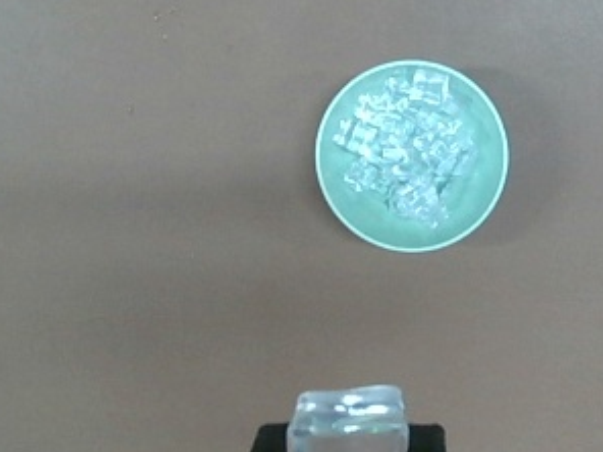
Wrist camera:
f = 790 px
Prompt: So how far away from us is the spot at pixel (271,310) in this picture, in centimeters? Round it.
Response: approximately 64 centimeters

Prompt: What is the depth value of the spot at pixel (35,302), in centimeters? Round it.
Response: approximately 68 centimeters

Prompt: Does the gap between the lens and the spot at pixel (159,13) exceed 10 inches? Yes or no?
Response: yes

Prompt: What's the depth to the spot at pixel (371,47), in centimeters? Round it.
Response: approximately 58 centimeters

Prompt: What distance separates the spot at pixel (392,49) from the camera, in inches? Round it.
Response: approximately 23 inches

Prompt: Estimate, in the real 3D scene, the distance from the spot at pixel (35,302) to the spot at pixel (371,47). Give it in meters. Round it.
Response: approximately 0.35 meters

